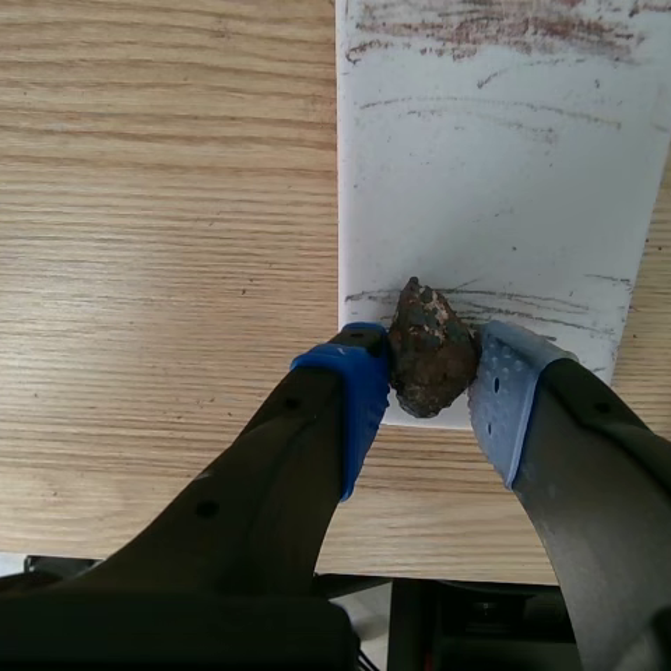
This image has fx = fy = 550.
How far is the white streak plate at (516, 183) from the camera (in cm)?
10.0
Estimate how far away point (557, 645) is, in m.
0.399
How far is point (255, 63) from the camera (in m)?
0.103
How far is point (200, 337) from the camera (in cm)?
13.1
